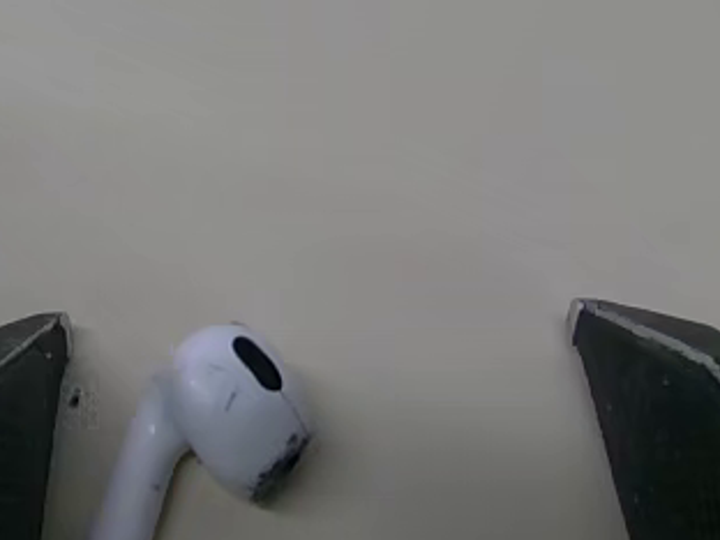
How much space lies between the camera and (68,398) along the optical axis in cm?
9.5

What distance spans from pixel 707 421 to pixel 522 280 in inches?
1.39

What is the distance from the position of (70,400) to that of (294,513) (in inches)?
1.06

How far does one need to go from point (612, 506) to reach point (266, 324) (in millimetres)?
41

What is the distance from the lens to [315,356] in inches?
3.95

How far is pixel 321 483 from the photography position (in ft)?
0.311

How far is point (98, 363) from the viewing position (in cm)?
9.7

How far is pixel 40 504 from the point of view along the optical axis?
0.286 ft

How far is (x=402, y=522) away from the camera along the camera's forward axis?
0.308 feet

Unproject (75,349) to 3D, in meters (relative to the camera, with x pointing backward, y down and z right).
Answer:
(-0.098, 0.009, -0.032)

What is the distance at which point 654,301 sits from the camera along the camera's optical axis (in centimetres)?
10.9

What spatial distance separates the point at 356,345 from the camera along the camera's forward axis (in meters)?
0.102

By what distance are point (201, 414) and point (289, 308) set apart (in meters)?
0.018

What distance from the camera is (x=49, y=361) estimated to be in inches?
3.62

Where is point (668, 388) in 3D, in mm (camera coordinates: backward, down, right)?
(-83, 10, 27)

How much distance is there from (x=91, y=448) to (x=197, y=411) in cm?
1.3

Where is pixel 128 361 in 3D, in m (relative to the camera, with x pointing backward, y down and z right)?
(-0.098, 0.010, -0.026)
